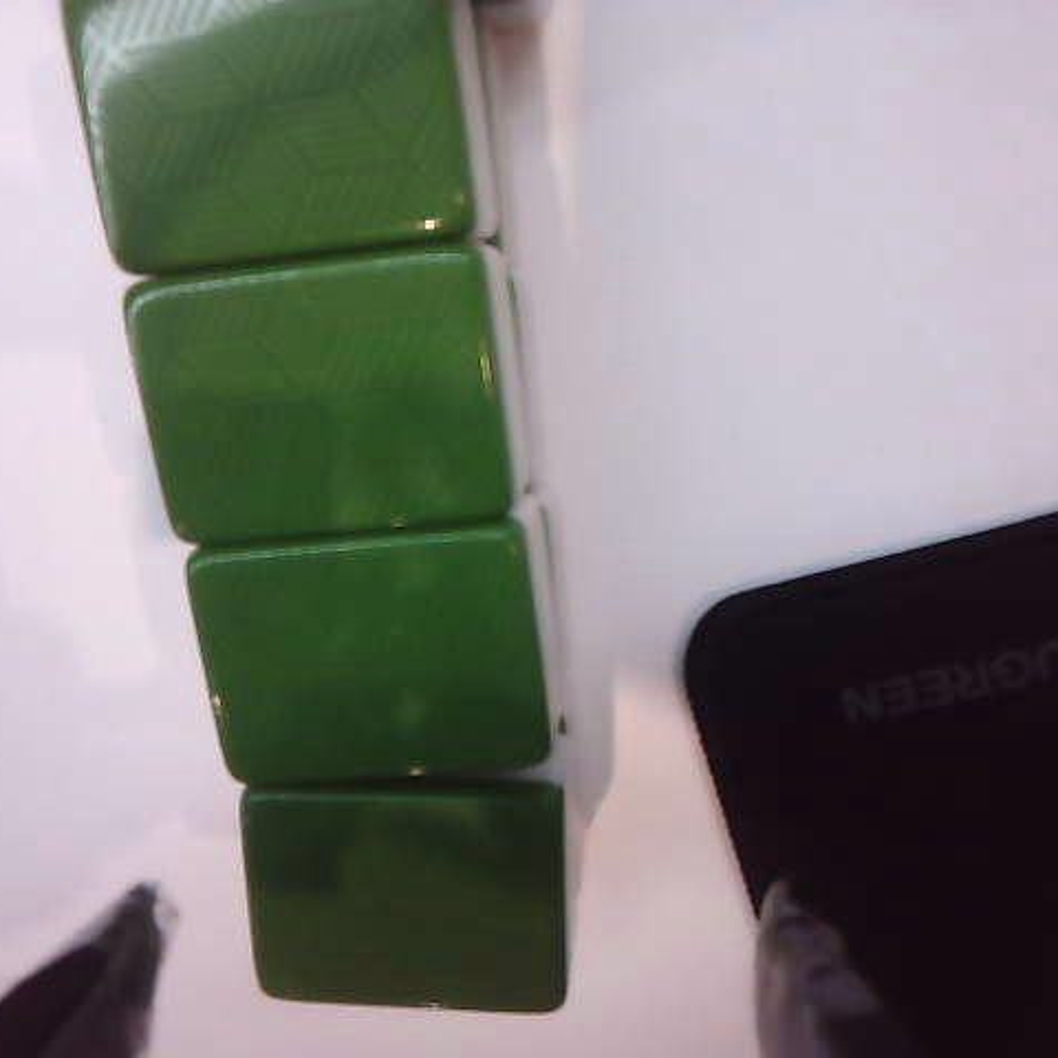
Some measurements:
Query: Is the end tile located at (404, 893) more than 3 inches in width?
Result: Nope
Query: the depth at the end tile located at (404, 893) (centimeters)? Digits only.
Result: 13.3
